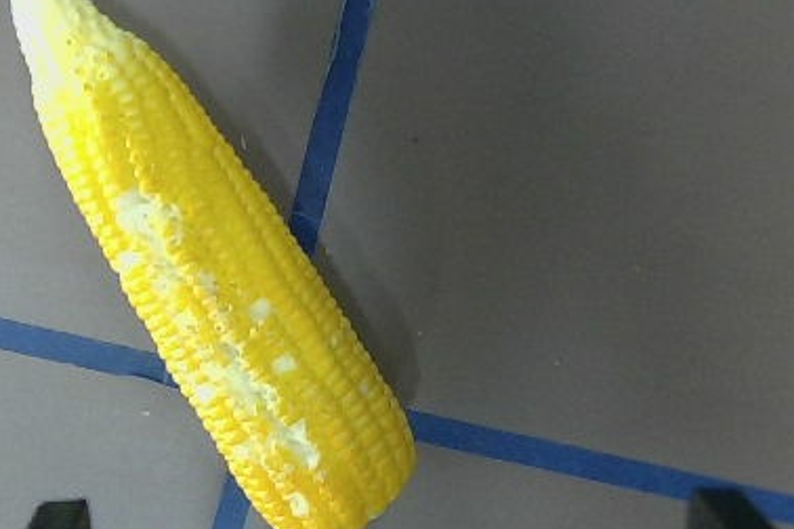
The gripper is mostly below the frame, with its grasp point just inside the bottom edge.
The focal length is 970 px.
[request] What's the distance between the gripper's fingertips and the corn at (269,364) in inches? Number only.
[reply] 4.5
